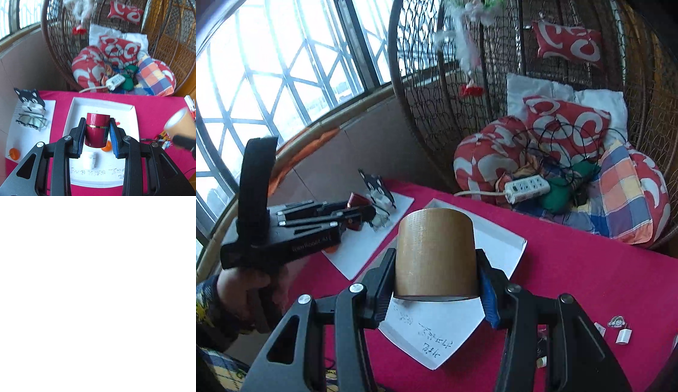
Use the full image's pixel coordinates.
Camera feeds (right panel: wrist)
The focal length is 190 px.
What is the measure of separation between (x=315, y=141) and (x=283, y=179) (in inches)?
5.66

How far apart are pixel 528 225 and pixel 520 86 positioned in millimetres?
608

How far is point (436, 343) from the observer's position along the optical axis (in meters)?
0.270

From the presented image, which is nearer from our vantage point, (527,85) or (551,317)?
(551,317)

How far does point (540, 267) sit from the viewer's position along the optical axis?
318mm

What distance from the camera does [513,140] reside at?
54.1 cm

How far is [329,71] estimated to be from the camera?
0.513m

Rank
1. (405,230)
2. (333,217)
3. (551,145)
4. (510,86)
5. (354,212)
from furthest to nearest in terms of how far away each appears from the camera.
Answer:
(510,86) → (551,145) → (354,212) → (333,217) → (405,230)

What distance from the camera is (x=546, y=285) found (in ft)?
0.952

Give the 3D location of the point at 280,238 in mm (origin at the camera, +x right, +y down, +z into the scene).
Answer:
(-118, 27, 103)

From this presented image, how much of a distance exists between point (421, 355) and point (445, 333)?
6.4cm

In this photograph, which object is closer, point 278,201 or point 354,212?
point 354,212

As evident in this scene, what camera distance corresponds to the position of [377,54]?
0.646 metres

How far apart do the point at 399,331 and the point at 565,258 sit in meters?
0.373

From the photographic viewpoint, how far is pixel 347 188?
548 mm

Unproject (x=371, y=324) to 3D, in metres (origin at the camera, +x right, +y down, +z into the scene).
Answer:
(-0.026, 0.048, 0.060)

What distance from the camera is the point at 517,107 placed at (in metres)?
0.632
